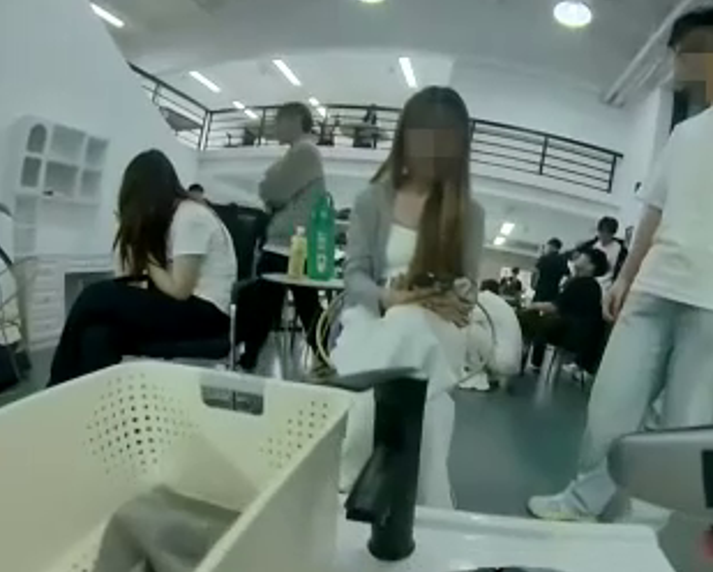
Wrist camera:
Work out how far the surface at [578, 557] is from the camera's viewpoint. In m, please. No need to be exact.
~0.22 metres
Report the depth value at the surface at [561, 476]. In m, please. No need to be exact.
~1.11 metres
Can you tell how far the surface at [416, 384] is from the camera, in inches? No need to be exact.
~10 inches
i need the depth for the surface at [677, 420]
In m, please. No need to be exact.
~0.56 metres
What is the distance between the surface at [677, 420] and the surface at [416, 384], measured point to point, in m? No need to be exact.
~0.81 metres
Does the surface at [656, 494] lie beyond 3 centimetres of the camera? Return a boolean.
True
